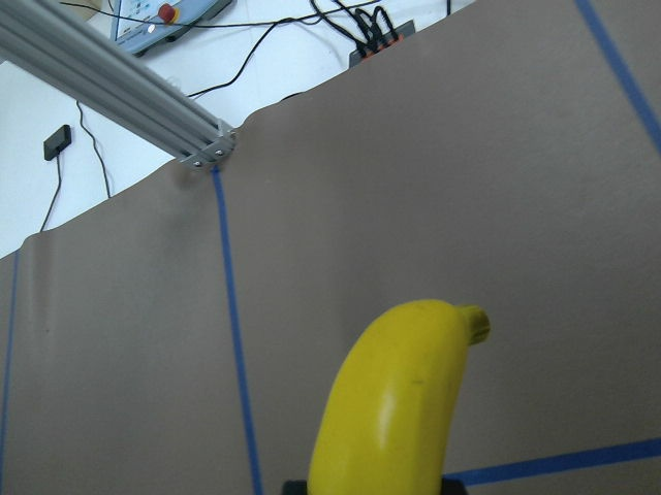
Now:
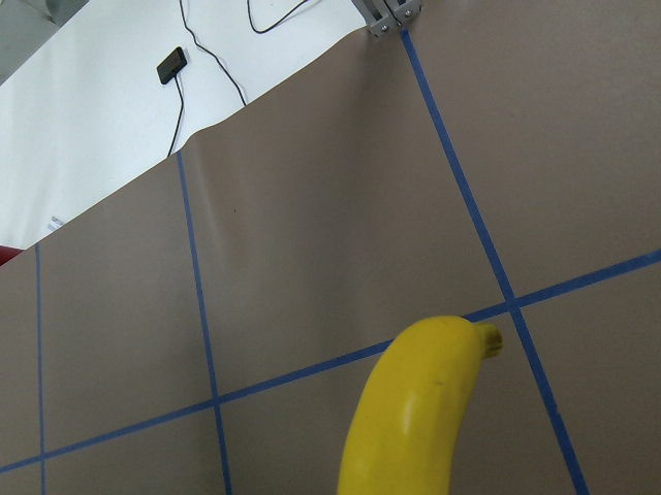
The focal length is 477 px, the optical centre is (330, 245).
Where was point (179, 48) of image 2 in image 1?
[66, 126]
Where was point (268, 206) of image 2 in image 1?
[74, 333]
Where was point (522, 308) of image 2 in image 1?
out of view
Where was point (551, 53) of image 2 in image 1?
[333, 223]
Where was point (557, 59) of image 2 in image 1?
[337, 231]
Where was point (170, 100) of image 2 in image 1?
[50, 178]
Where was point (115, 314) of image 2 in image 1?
out of view
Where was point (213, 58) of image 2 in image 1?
[92, 142]
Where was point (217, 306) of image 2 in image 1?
[13, 436]
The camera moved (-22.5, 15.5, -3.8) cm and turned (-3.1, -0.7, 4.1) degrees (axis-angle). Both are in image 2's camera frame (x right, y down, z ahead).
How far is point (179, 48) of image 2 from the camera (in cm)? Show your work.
Match in image 1: (66, 126)
Lens distortion: small
With the camera's turn undone = (66, 126) rotated by (3.1, 0.7, -4.1) degrees = (61, 118)
Parallax in x = 61 - 179 = -118 px
Pixels from centre = 61 - 330 = -269 px
Depth = (focal length · move right - pixels from centre · move ahead) / parallax = (477 · (-22.5) - (-269) · (-3.8)) / (-118) = (-10732.5 - 1022.2) / (-118) = -11754.7 / (-118) = 99.6 cm
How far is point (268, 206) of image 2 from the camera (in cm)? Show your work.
Match in image 1: (74, 333)
Lens distortion: small
With the camera's turn undone = (74, 333) rotated by (3.1, 0.7, -4.1) degrees = (90, 324)
Parallax in x = 90 - 268 = -178 px
Pixels from centre = 90 - 330 = -240 px
Depth = (focal length · move right - pixels from centre · move ahead) / parallax = (477 · (-22.5) - (-240) · (-3.8)) / (-178) = (-10732.5 - 912) / (-178) = -11644.5 / (-178) = 65.4 cm
